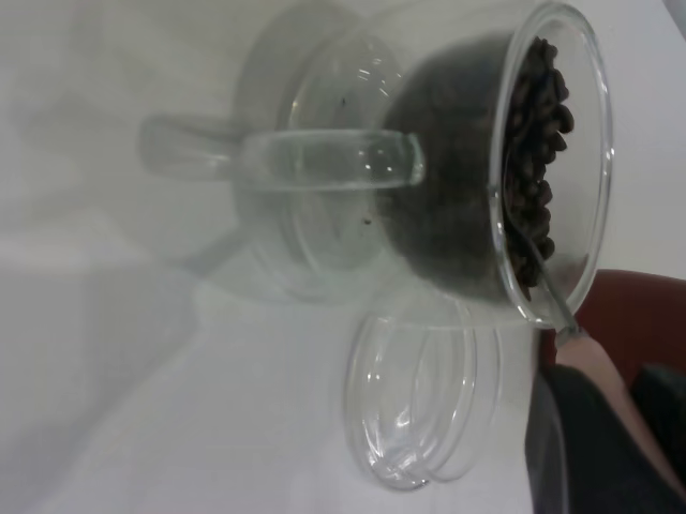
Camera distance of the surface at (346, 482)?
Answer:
about 25.7 centimeters
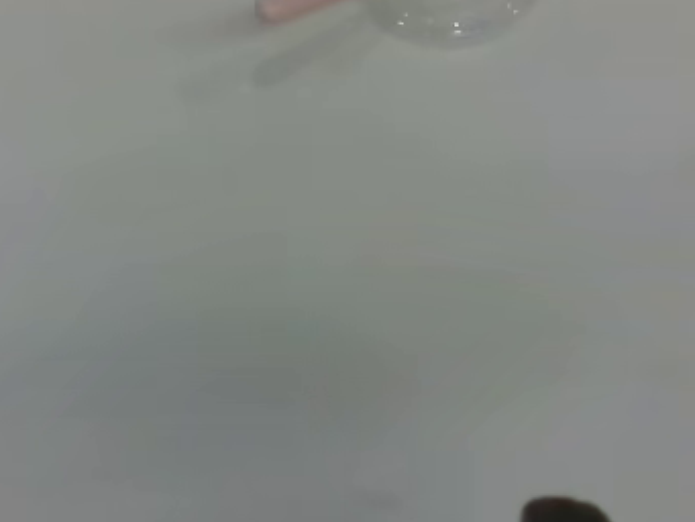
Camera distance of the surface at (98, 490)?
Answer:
about 48.2 centimeters
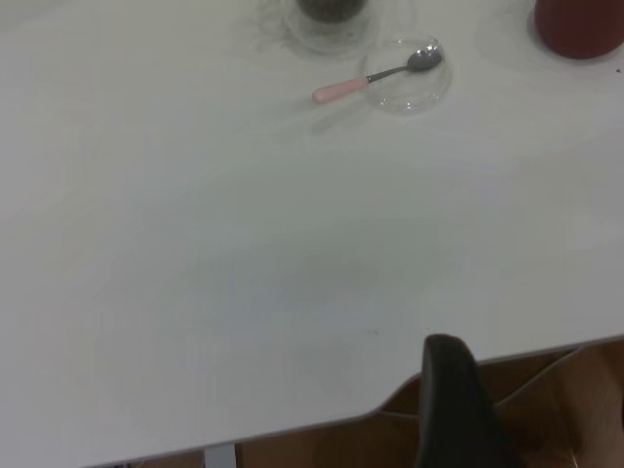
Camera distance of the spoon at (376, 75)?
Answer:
about 57.2 centimeters
